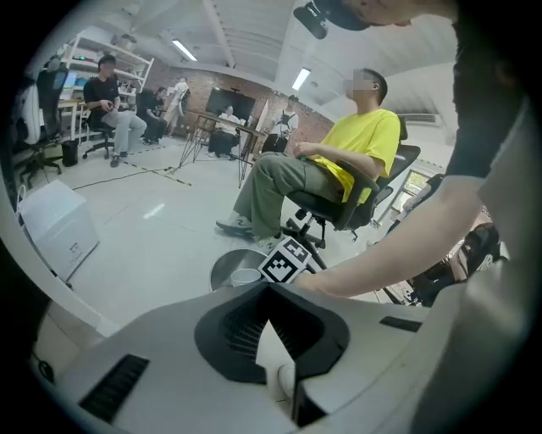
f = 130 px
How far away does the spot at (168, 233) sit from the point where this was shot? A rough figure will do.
66 centimeters.
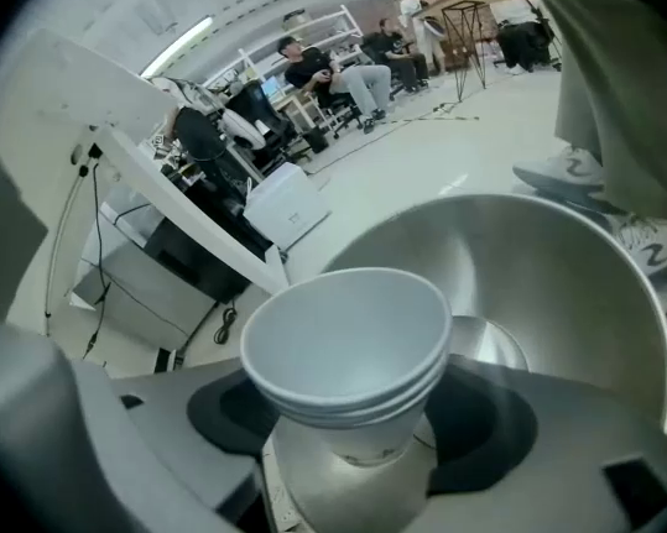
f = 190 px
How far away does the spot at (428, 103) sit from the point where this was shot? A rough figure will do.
127 centimeters.
